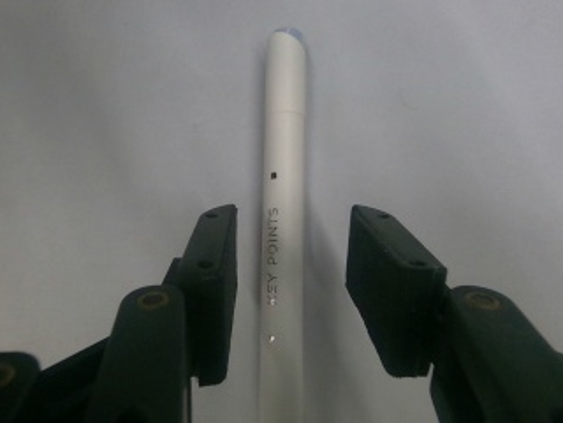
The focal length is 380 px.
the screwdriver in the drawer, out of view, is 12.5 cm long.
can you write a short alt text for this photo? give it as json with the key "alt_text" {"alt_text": "a white pen marked 'key points' lying on a pale surface between two dark gripper jaws"}
how far point 446,302 from the white pen @ 284,177
Reply in plain English. About 2.6 in, straight-line.
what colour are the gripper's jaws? the jaws are a dark, almost black colour.
I need to know which of the white pen @ 284,177 and point 409,304 is farther from the camera. Reply in plain English. Farther: the white pen @ 284,177
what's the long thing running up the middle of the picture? it looks like a pen or marker.
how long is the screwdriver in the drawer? the screwdriver in the drawer is 12.5 cm long.
